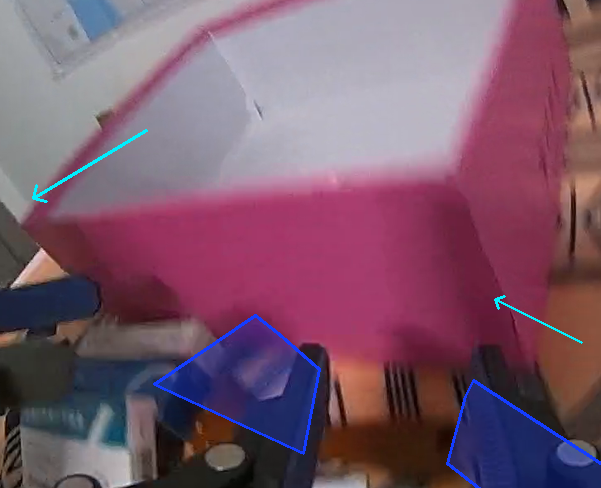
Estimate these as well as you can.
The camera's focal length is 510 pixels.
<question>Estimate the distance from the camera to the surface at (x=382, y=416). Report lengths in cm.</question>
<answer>19.9 centimeters</answer>
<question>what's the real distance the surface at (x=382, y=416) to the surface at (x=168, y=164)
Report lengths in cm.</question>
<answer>27.4 centimeters</answer>
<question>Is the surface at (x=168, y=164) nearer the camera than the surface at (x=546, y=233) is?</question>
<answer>no</answer>
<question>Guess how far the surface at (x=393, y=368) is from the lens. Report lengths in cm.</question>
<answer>21.4 centimeters</answer>
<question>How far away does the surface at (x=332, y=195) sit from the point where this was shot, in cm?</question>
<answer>13.9 centimeters</answer>
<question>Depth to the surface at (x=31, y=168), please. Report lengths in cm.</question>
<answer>115.8 centimeters</answer>
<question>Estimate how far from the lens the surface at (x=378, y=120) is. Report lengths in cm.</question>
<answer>36.0 centimeters</answer>
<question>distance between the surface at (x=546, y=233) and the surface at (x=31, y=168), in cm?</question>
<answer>126.3 centimeters</answer>
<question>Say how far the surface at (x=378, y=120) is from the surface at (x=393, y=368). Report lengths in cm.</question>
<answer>20.6 centimeters</answer>
